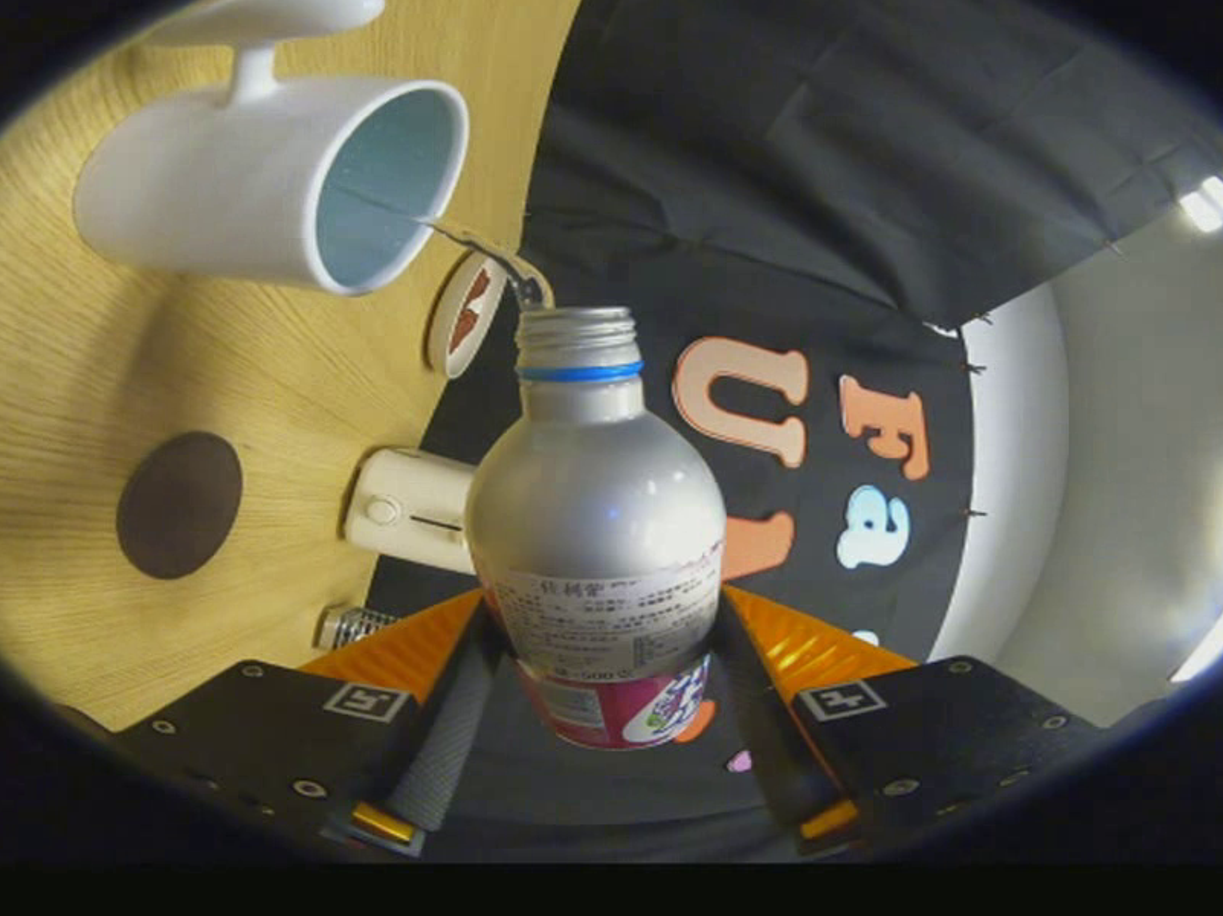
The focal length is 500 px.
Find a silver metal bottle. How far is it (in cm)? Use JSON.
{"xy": [597, 498], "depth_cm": 10.0}
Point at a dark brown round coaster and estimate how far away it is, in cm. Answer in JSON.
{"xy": [183, 490], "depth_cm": 18.9}
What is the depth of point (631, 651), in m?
0.106
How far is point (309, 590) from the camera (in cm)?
42.3
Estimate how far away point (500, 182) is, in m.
0.598
